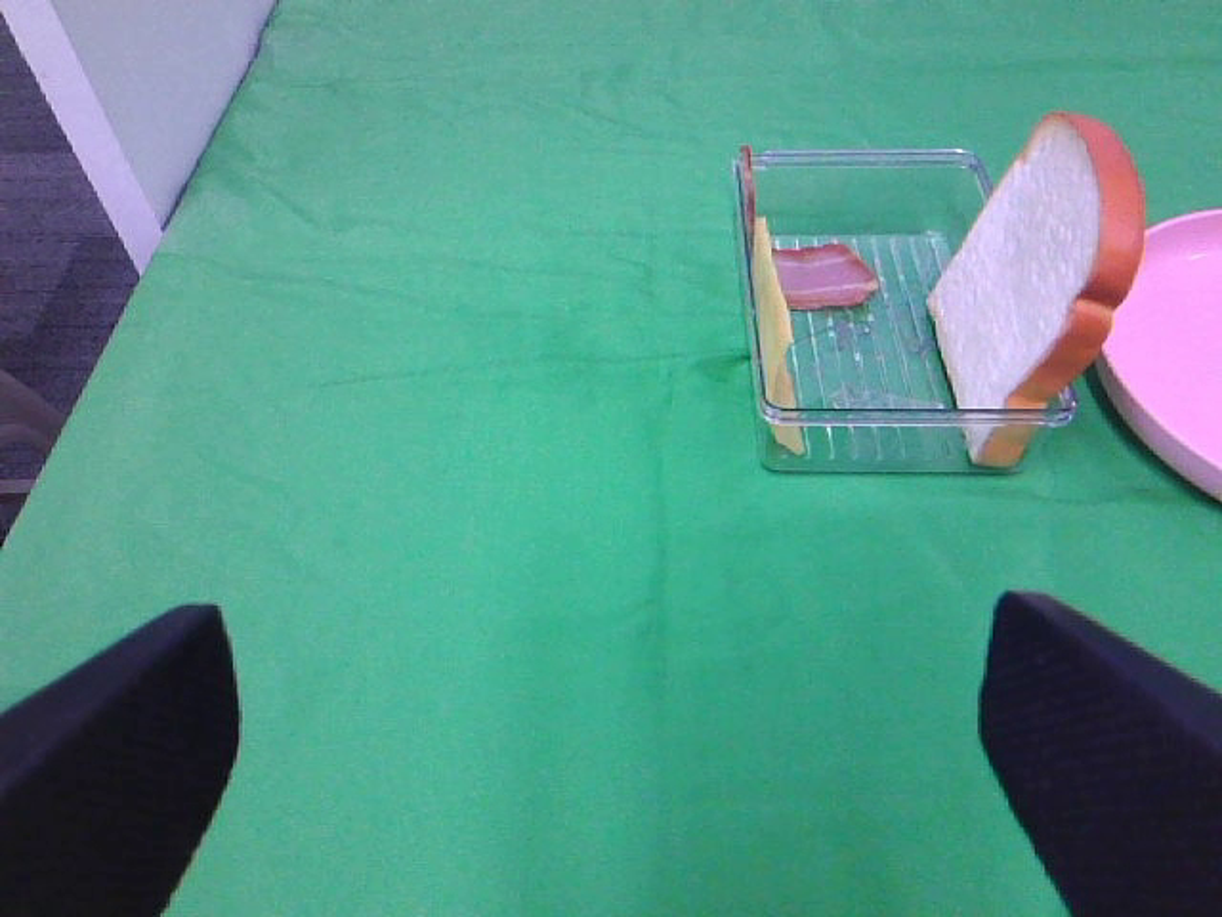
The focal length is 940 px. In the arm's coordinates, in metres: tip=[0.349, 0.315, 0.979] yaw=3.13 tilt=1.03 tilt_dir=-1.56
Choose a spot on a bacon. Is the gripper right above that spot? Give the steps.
Bacon: pixel (821, 276)
Going straight down, the gripper lands: below the picture
Gap right in the picture ≈ 0.116 m
Gap up in the picture ≈ 0.330 m
Picture right, in the arm's axes = (cos(yaw), sin(yaw)) = (cos(3.13), sin(3.13)) = (-1.000, 0.012)
Picture up, in the arm's axes = (-sin(yaw), cos(yaw)) = (-0.012, -1.000)
Move = gap right · picture right + gap up · picture up = 0.116 · (-1.000, 0.012) + 0.330 · (-0.012, -1.000) = (-0.120, -0.329) m
New position = tip + move = (0.349, 0.315) + (-0.120, -0.329) = (0.229, -0.014) m
Length of the move = √((-0.120)² + (-0.329)²) = 0.350 m
Lined up (within 0.02 m)? 0.350 ≥ 0.02, so no
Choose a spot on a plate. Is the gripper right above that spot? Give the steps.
Plate: pixel (1159, 363)
Going straight down, the gripper lands: below the picture
Gap right in the picture ≈ 0.270 m
Gap up in the picture ≈ 0.261 m
Picture right, in the arm's axes = (cos(yaw), sin(yaw)) = (cos(3.13), sin(3.13)) = (-1.000, 0.012)
Picture up, in the arm's axes = (-sin(yaw), cos(yaw)) = (-0.012, -1.000)
Move = gap right · picture right + gap up · picture up = 0.270 · (-1.000, 0.012) + 0.261 · (-0.012, -1.000) = (-0.273, -0.258) m
New position = tip + move = (0.349, 0.315) + (-0.273, -0.258) = (0.076, 0.057) m
Length of the move = √((-0.273)² + (-0.258)²) = 0.376 m
Lined up (within 0.02 m)? 0.376 ≥ 0.02, so no
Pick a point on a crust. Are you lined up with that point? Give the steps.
Crust: pixel (1121, 199)
Going straight down, the gripper lands: below the picture
Gap right in the picture ≈ 0.192 m
Gap up in the picture ≈ 0.236 m
Picture right, in the arm's axes = (cos(yaw), sin(yaw)) = (cos(3.13), sin(3.13)) = (-1.000, 0.012)
Picture up, in the arm's axes = (-sin(yaw), cos(yaw)) = (-0.012, -1.000)
Move = gap right · picture right + gap up · picture up = 0.192 · (-1.000, 0.012) + 0.236 · (-0.012, -1.000) = (-0.195, -0.234) m
New position = tip + move = (0.349, 0.315) + (-0.195, -0.234) = (0.154, 0.081) m
Length of the move = √((-0.195)² + (-0.234)²) = 0.305 m
Lined up (within 0.02 m)? 0.305 ≥ 0.02, so no
